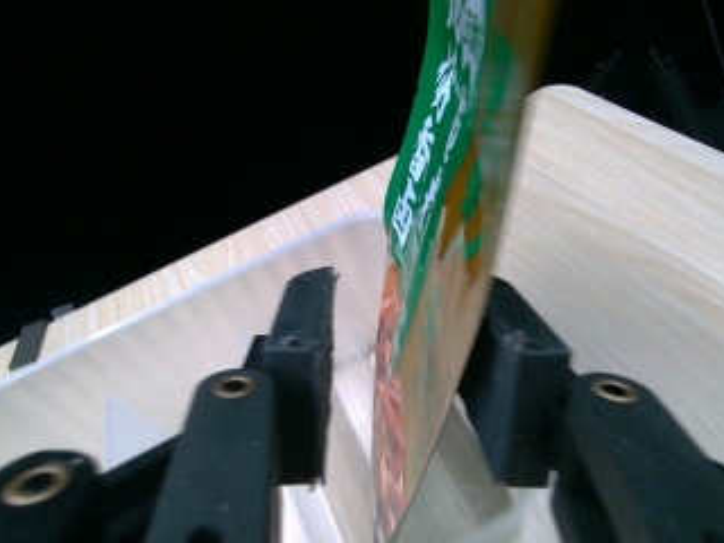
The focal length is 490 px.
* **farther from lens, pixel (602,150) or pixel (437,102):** Pixel (602,150)
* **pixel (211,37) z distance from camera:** 29.7 in
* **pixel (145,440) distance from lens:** 10.9 in
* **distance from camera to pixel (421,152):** 7.0 in
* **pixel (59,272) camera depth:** 34.6 in
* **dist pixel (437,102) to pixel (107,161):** 31.1 in
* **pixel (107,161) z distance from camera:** 31.6 in
